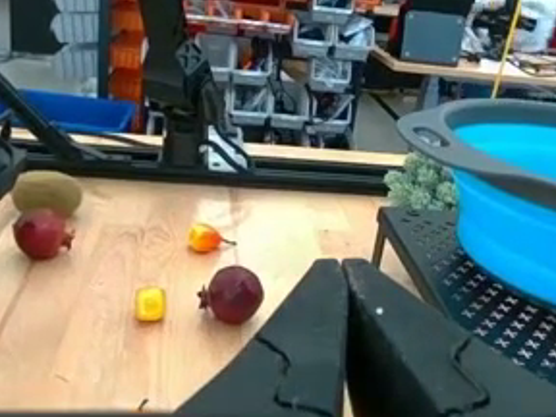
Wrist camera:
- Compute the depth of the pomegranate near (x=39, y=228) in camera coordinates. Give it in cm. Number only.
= 58.3
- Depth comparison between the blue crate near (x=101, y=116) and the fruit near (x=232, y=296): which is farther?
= blue crate
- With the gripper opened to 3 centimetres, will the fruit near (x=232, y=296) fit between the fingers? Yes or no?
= No.
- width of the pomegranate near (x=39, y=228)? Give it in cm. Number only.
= 4.6
